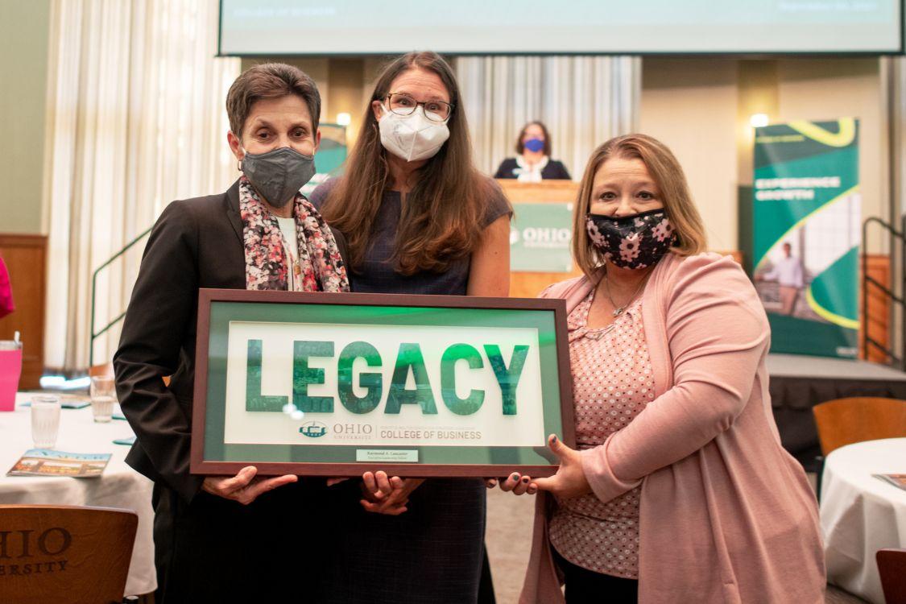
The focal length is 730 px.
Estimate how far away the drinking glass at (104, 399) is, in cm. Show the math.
Edges: (101, 375), (105, 422)
Real span ≈ 16.3 cm
Apparent span = sqrt((105 - 101)^2 + (422 - 375)^2) = 47 px
Depth = focal length * real span / apparent span = 730 * 16.3 / 47 = 253.2 cm
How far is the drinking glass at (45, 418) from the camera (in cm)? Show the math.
Edges: (45, 394), (45, 449)
Real span ≈ 15.6 cm
Apparent span = 449 - 394 = 55 px
Depth = focal length * real span / apparent span = 730 * 15.6 / 55 = 207.1 cm
